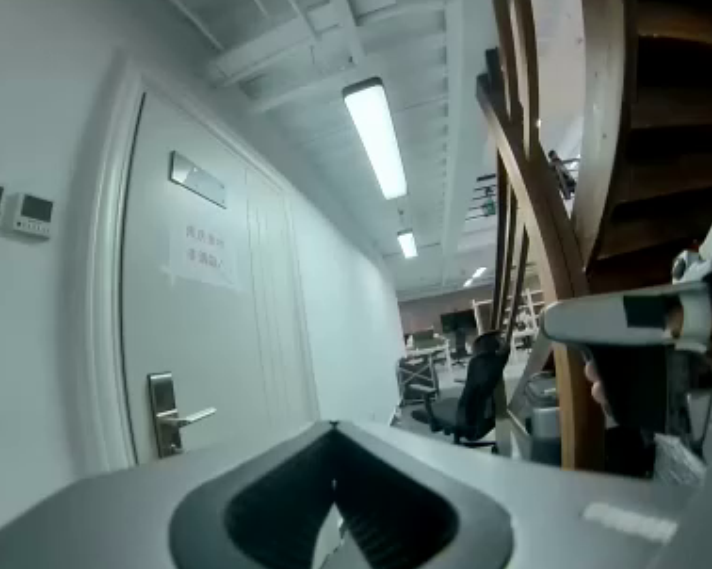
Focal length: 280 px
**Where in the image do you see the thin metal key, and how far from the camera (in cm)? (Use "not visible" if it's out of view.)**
not visible

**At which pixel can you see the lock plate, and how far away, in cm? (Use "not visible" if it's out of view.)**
(168, 415), 56cm

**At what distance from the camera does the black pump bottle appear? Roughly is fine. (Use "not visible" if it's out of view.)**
not visible

